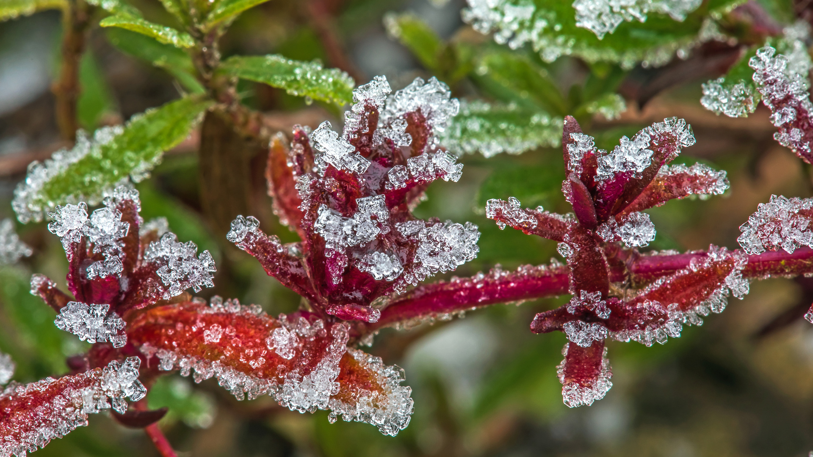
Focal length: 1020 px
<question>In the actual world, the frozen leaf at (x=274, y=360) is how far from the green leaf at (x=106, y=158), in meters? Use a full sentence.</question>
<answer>The Euclidean distance from the frozen leaf at (x=274, y=360) to the green leaf at (x=106, y=158) measures 0.023 meters.</answer>
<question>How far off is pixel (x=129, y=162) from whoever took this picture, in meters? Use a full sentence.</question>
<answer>Measured from the camera, pixel (x=129, y=162) is 0.078 meters away.</answer>
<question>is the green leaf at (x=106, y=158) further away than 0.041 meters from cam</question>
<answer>Yep.</answer>
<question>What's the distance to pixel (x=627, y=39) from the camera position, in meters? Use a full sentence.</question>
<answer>In this image, the depth of pixel (x=627, y=39) is roughly 0.085 meters.</answer>
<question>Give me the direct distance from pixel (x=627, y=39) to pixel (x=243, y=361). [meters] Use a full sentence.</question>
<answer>Measured point to point, pixel (x=627, y=39) and pixel (x=243, y=361) are 0.042 meters apart.</answer>
